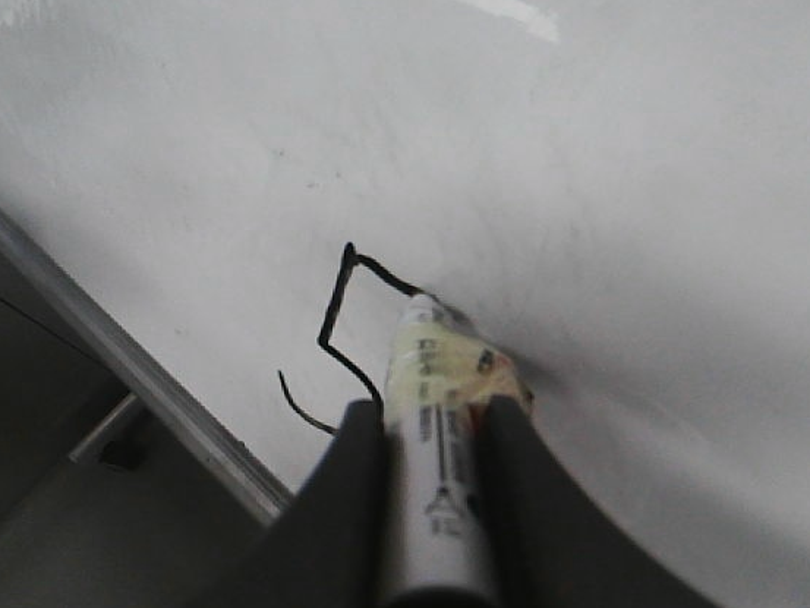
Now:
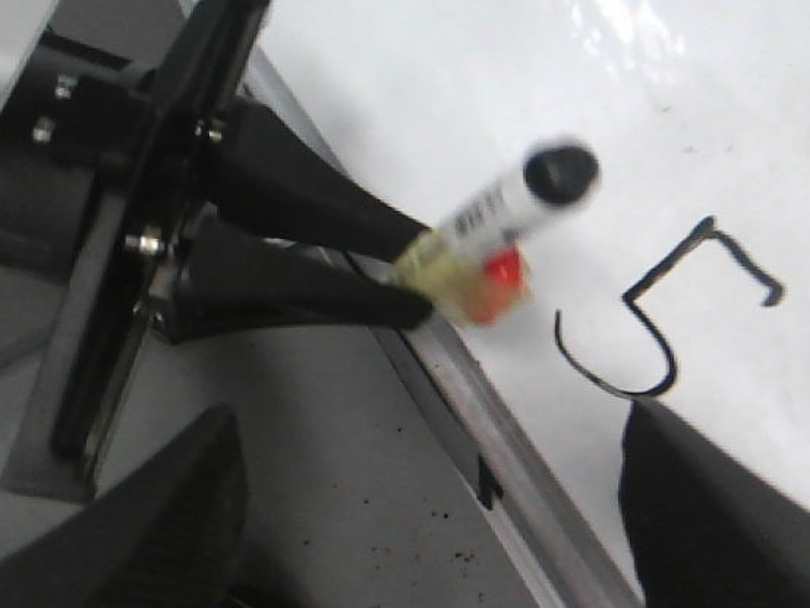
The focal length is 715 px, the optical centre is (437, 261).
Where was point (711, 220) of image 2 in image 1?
[350, 246]
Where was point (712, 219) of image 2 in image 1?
[351, 244]
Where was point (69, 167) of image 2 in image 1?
moved
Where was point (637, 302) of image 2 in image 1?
[330, 342]
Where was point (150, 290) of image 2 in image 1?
moved
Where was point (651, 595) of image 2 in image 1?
on the gripper
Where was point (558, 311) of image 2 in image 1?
[280, 371]
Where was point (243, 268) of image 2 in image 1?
moved
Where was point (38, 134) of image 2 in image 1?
moved
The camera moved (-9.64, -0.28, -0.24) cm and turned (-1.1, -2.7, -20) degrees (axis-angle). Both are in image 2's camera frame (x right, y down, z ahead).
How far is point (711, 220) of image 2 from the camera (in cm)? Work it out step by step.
Match in image 1: (350, 246)
Lens distortion: small
Corrected for the turn = (350, 246) rotated by (1.1, 2.7, 20) degrees = (396, 210)
Disparity in x = 396 - 711 = -315 px
Pixels from centre = 396 - 437 = -41 px
Depth = (focal length · move right - pixels from centre · move ahead) / disparity = (715 · (-9.64) - (-41) · (-0.24)) / (-315) = (-6892.6 - 9.84) / (-315) = -6902.44 / (-315) = 21.9 cm
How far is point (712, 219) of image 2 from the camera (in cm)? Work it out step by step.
Match in image 1: (351, 244)
Lens distortion: small
Corrected for the turn = (351, 244) rotated by (1.1, 2.7, 20) degrees = (398, 208)
Disparity in x = 398 - 712 = -314 px
Pixels from centre = 398 - 437 = -39 px
Depth = (focal length · move right - pixels from centre · move ahead) / disparity = (715 · (-9.64) - (-39) · (-0.24)) / (-314) = (-6892.6 - 9.36) / (-314) = -6901.96 / (-314) = 22.0 cm
